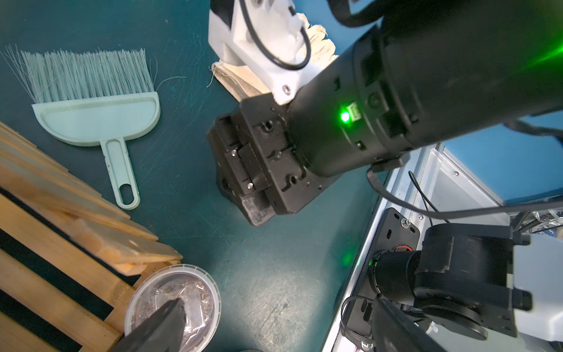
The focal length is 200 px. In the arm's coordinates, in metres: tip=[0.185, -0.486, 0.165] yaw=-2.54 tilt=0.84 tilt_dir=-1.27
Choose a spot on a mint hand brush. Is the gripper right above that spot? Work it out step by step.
Mint hand brush: pixel (94, 116)
Where the gripper would land: (238, 279)
Offset right in the picture ≈ -0.173 m
Offset up in the picture ≈ 0.167 m
Picture right, in the arm's axes = (cos(yaw), sin(yaw)) = (cos(-2.54), sin(-2.54)) = (-0.824, -0.566)
Picture up, in the arm's axes = (-sin(yaw), cos(yaw)) = (0.566, -0.824)
Move = offset right × picture right + offset up × picture up = -0.173 × (-0.824, -0.566) + 0.167 × (0.566, -0.824) = (0.237, -0.040) m
New position = tip + move = (0.185, -0.486) + (0.237, -0.040) = (0.422, -0.526) m
Distance to move = √(0.237² + (-0.040)²) = 0.240 m
Lined up (within 0.02 m)? 0.240 ≥ 0.02, so no
